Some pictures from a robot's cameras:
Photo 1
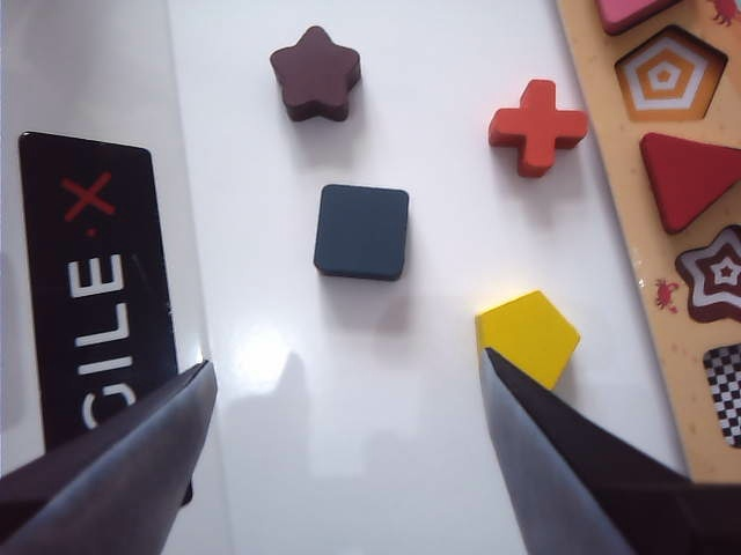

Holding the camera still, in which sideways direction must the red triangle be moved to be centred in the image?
Left.
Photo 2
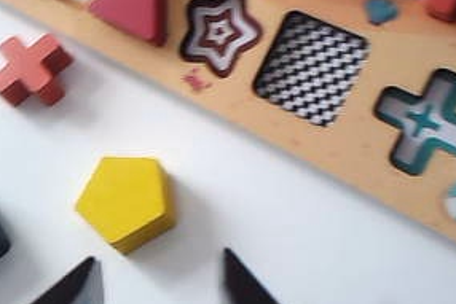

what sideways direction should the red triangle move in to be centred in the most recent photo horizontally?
Right.
